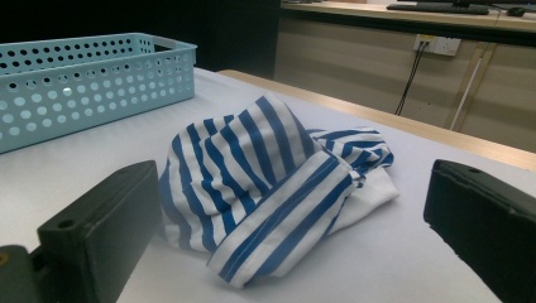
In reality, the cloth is 13 cm wide.
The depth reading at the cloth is 21 cm.
